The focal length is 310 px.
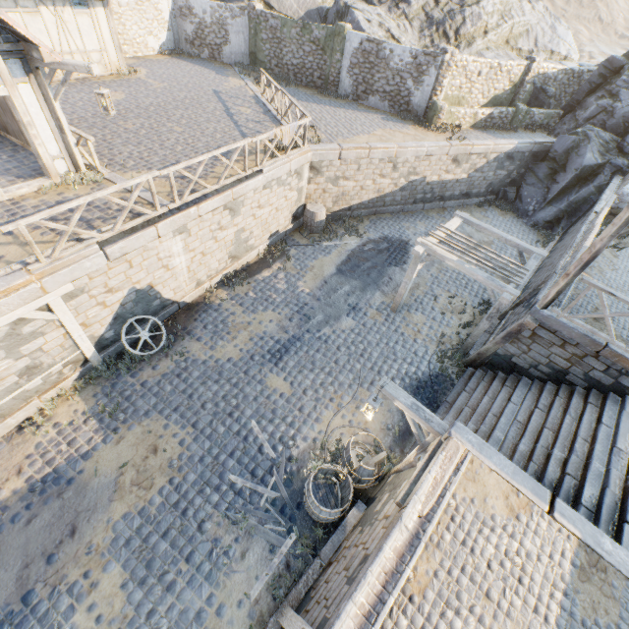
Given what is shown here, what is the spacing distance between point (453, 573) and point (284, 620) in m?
3.21

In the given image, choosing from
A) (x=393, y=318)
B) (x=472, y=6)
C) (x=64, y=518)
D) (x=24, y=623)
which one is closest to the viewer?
(x=24, y=623)

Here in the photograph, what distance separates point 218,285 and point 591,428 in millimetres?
11560

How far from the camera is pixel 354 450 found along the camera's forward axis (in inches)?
325

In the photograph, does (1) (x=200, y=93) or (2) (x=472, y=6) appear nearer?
(1) (x=200, y=93)

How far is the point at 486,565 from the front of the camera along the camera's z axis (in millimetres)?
4234

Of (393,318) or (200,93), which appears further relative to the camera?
(200,93)

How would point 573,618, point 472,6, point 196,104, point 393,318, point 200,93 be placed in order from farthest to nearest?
1. point 472,6
2. point 200,93
3. point 196,104
4. point 393,318
5. point 573,618

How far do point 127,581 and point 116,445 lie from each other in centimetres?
280

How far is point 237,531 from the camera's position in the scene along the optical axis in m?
6.82

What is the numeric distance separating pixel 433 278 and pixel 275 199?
7.46 metres

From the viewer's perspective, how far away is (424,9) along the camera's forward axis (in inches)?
828

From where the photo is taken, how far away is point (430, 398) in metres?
9.61

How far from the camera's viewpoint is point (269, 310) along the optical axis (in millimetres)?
11250

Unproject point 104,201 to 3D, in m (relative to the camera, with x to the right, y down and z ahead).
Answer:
(-5.88, -3.15, 8.81)

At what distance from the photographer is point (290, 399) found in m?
9.04

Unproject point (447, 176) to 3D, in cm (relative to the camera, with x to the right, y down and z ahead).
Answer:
(710, -736, 1677)

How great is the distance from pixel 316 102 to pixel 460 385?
55.4 ft

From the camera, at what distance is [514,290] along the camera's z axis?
8.66m

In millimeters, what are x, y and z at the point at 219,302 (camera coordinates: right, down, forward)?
(-3383, -438, 11219)

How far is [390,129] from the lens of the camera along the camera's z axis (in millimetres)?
16172

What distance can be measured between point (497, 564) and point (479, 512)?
61 centimetres

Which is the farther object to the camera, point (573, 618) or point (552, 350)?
point (552, 350)
